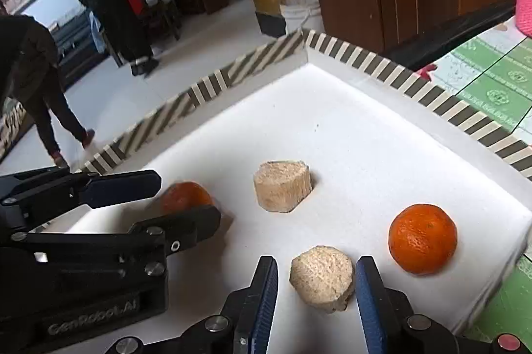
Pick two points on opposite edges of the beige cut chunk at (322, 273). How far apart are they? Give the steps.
True size ≈ 2.7 cm
Edges: (310, 304), (334, 247)
Size in the image = √((334 - 310)² + (304 - 247)²) = 62 px
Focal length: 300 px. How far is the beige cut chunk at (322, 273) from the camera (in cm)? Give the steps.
Depth = focal length × true size / size in the image = 300 × 2.7 / 62 = 13.1 cm
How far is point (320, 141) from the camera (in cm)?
19.9
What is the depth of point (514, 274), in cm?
13.4
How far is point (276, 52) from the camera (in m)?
0.227
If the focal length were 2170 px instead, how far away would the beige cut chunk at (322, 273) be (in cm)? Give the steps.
Depth = focal length × true size / size in the image = 2170 × 2.7 / 62 = 94.5 cm
